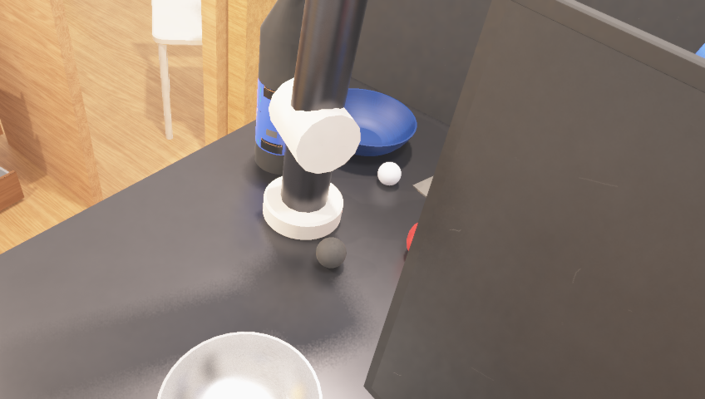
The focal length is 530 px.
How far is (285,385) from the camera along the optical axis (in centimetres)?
58.6

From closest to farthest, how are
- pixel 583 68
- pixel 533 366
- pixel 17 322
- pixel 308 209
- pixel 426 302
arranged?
pixel 583 68 < pixel 533 366 < pixel 426 302 < pixel 17 322 < pixel 308 209

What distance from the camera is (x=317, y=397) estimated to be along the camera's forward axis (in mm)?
554

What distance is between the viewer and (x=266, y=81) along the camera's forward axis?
2.543ft

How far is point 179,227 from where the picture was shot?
2.472 ft

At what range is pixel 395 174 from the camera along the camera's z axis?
34.46 inches

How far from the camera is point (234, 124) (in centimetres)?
203.8

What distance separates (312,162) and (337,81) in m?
0.111

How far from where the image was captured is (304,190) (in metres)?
0.739

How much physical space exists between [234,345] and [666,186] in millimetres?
486

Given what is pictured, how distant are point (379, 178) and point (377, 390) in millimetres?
463

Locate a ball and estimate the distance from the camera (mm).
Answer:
(389, 174), 874 mm

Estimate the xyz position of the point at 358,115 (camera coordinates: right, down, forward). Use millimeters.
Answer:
(12, -163, 1025)

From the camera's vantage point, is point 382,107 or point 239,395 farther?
point 382,107

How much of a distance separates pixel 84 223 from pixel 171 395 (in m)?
0.316

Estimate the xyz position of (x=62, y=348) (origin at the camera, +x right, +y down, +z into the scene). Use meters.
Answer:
(-0.325, 0.167, 0.589)

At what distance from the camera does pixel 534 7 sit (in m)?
0.241
